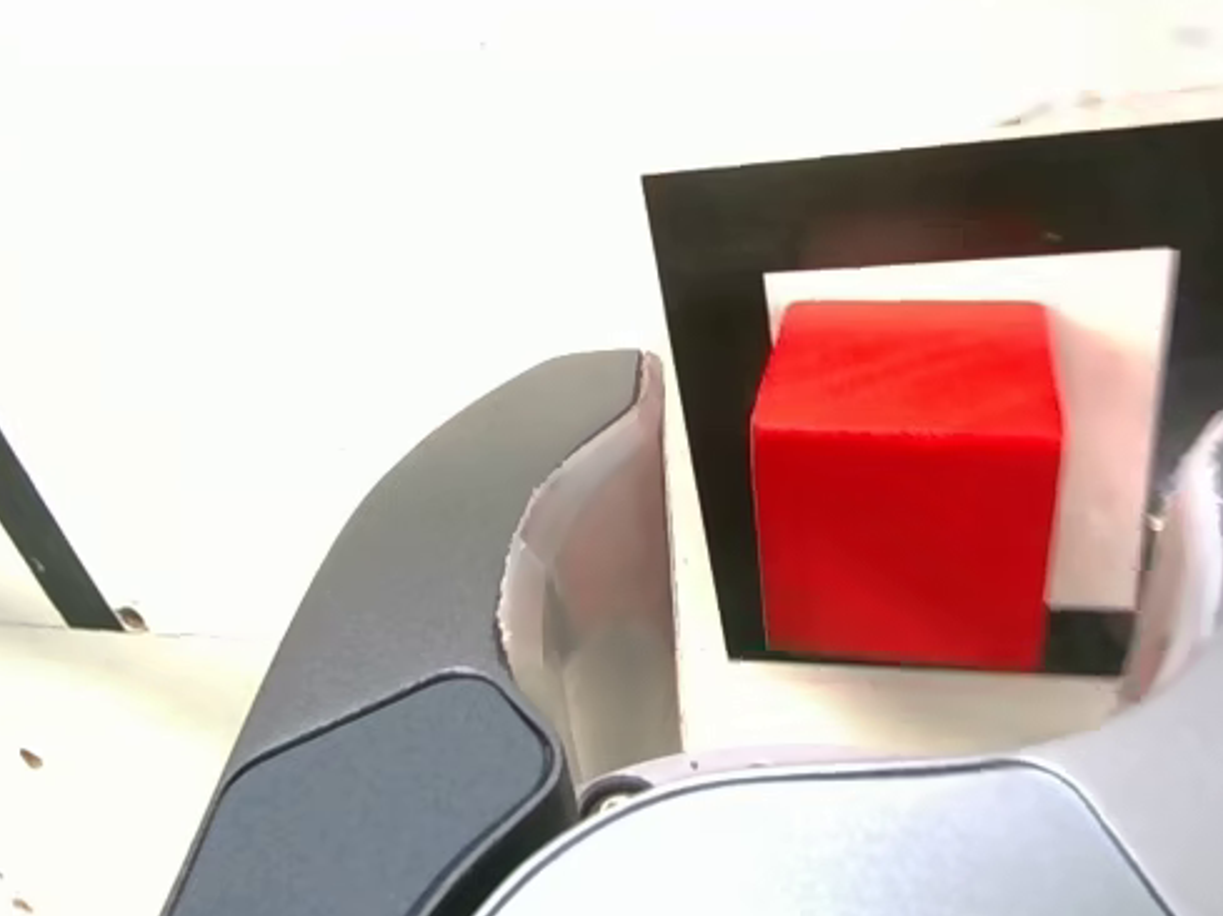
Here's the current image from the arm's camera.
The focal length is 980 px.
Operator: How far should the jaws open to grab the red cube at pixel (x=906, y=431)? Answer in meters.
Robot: 0.039 meters
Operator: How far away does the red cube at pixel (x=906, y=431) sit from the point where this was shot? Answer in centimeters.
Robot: 12.7 centimeters
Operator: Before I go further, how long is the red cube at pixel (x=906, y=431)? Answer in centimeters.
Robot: 5.5 centimeters
